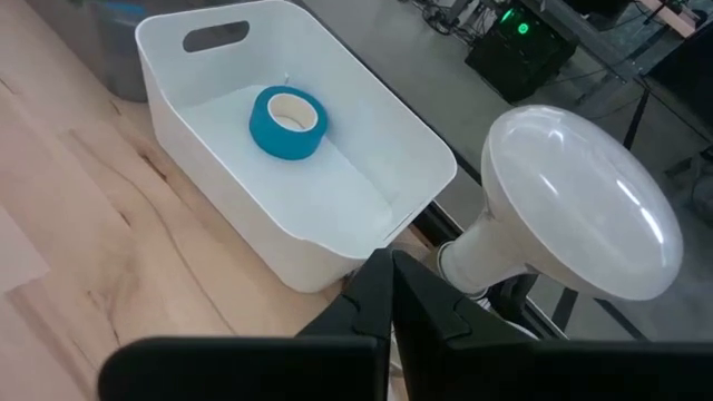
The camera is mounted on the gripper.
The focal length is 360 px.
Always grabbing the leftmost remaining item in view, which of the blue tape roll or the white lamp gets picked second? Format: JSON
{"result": "the white lamp"}
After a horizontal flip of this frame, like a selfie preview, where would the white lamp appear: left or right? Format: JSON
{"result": "left"}
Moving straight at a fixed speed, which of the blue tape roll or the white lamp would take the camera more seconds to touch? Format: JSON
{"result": "the blue tape roll"}
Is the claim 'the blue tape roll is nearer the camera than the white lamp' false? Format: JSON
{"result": "yes"}
